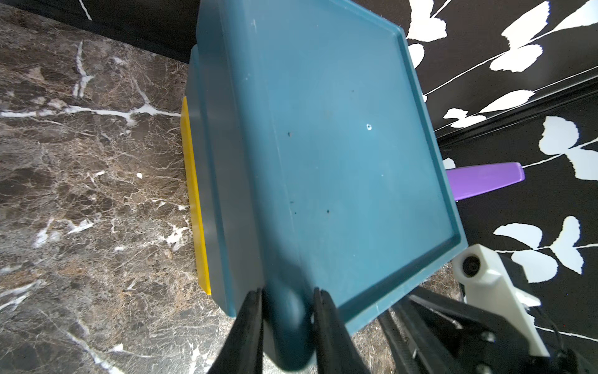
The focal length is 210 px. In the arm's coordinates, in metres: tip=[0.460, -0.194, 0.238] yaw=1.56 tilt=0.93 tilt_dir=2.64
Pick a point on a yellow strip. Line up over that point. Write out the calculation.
Yellow strip: pixel (198, 247)
Going straight down, the gripper lands at: (293, 300)
Offset right in the image ≈ -0.018 m
Offset up in the image ≈ 0.027 m
Image right, in the arm's axes = (cos(yaw), sin(yaw)) = (cos(1.56), sin(1.56)) = (0.011, 1.000)
Image up, in the arm's axes = (-sin(yaw), cos(yaw)) = (-1.000, 0.011)
Move = offset right × image right + offset up × image up = -0.018 × (0.011, 1.000) + 0.027 × (-1.000, 0.011) = (-0.027, -0.018) m
Target = tip + move = (0.460, -0.194) + (-0.027, -0.018) = (0.433, -0.212) m
Length of the move = √((-0.027)² + (-0.018)²) = 0.032 m
Lined up before moving (within 0.02 m)? 0.032 ≥ 0.02, so no
